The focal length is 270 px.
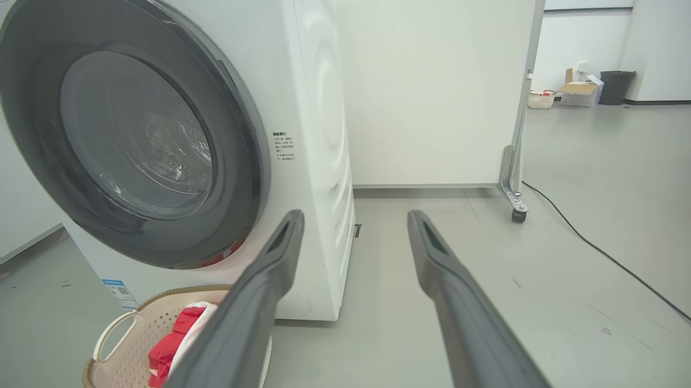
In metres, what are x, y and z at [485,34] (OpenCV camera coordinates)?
(0.373, -0.409, 0.671)

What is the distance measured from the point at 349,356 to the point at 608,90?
3.388 metres

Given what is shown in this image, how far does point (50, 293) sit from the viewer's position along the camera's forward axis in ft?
2.612

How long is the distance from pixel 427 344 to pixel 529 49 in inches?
29.77

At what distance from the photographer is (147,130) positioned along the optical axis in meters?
0.435

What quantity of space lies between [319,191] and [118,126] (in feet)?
1.159

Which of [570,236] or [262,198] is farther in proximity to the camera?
[570,236]

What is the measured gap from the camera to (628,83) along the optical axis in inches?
90.50

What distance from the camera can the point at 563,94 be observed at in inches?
99.32

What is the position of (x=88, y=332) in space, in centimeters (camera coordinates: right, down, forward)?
(-64.5, 36.1, 65.2)

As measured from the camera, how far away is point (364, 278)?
72.2cm

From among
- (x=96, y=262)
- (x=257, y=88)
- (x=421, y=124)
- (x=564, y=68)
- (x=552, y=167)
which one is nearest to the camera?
(x=257, y=88)

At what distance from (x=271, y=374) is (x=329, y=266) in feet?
0.771

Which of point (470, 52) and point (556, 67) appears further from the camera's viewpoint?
point (556, 67)

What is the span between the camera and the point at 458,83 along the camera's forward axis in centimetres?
77.2

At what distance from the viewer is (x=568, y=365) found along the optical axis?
0.463 metres

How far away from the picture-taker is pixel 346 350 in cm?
54.7

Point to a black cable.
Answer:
(604, 253)
